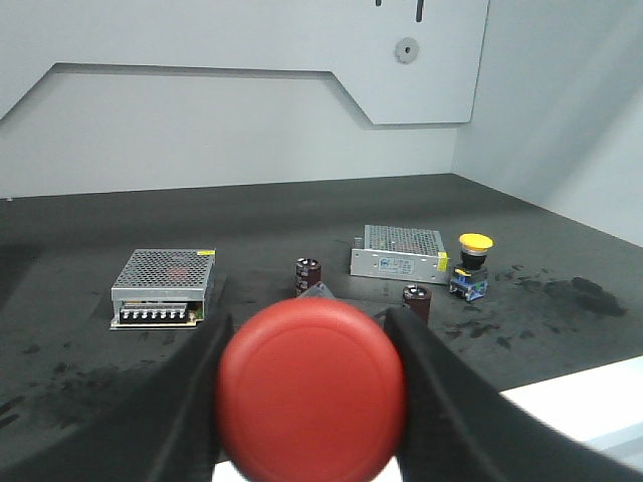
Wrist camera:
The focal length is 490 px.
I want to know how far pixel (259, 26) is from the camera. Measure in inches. About 36.9 inches.
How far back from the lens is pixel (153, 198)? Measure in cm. 94.4 centimeters.
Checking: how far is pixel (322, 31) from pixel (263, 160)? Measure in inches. ~11.1 inches
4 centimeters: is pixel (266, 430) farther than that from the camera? yes
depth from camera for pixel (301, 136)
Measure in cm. The depth is 106.8 centimeters.
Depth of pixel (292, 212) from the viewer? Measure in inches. I'd estimate 35.5 inches.
